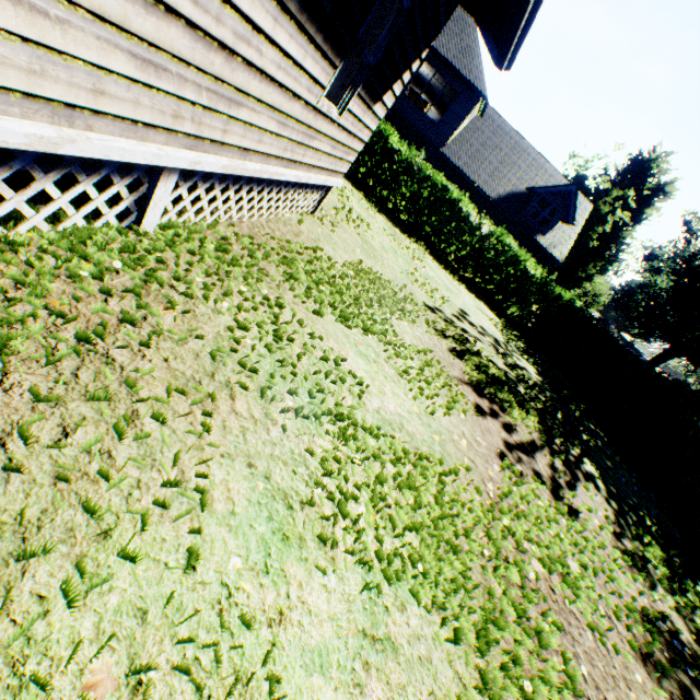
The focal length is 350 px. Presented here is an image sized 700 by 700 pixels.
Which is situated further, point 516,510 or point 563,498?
point 563,498

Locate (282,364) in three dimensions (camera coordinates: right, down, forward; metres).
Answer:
(-0.61, 0.13, 3.17)

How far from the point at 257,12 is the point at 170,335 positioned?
2548mm

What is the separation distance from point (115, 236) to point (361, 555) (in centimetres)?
327

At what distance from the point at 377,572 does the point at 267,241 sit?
4.50 meters

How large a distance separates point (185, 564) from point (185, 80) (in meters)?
3.18

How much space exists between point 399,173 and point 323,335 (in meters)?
12.6

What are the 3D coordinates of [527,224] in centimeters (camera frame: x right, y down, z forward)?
(1141, -804, 2247)

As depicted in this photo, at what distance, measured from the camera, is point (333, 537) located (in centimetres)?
243

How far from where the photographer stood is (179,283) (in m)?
3.05

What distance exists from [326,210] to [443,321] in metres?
4.01

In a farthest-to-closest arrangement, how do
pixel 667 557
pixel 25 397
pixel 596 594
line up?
pixel 667 557, pixel 596 594, pixel 25 397

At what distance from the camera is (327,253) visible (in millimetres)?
6637

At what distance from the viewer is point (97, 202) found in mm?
2799

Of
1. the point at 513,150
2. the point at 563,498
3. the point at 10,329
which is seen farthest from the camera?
the point at 513,150

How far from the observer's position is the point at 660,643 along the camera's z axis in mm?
4004

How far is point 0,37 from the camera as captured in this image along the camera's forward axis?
5.23 ft

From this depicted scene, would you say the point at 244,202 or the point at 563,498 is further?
the point at 563,498

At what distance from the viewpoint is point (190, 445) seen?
222 cm

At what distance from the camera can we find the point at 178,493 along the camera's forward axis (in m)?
1.96

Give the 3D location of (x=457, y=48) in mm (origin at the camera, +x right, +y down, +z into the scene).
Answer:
(6344, -17743, 20609)

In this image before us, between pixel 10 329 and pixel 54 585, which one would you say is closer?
pixel 54 585

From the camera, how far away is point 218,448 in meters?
2.33
